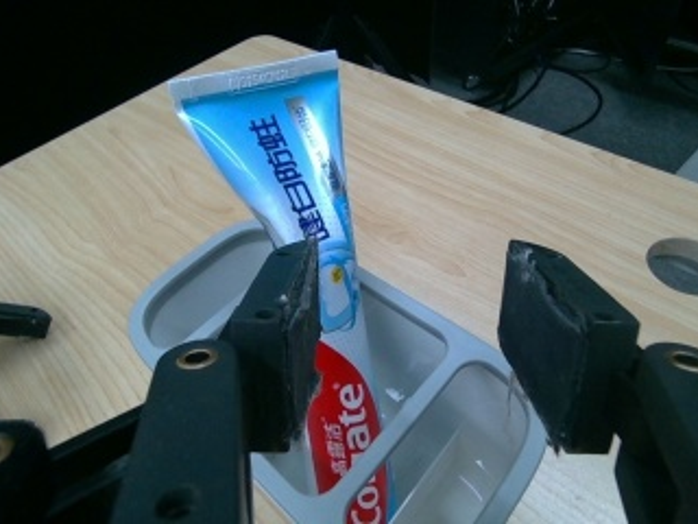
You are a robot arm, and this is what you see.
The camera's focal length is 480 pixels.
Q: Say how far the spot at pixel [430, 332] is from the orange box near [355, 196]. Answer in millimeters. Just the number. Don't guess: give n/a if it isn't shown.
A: n/a
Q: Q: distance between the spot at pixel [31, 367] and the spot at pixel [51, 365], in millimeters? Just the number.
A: 14
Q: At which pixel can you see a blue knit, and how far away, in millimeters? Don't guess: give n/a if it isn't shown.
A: n/a
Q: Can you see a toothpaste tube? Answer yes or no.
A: Yes.
